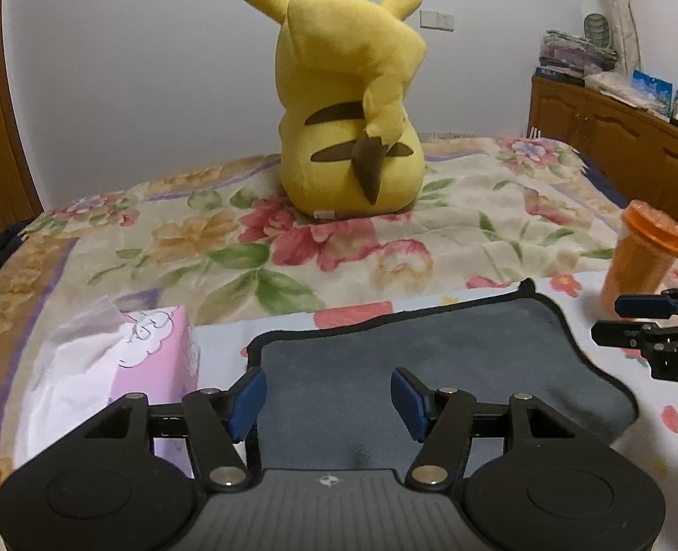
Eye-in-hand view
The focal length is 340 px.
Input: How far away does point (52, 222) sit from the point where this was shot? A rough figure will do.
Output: Approximately 0.51 m.
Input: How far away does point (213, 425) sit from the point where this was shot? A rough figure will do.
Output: Approximately 0.08 m.
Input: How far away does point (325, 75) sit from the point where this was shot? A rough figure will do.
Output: Approximately 0.41 m.
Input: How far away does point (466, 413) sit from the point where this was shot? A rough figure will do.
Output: Approximately 0.08 m.
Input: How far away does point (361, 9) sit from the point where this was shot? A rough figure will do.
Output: Approximately 0.35 m.
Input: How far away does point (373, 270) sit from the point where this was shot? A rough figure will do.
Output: Approximately 0.41 m.
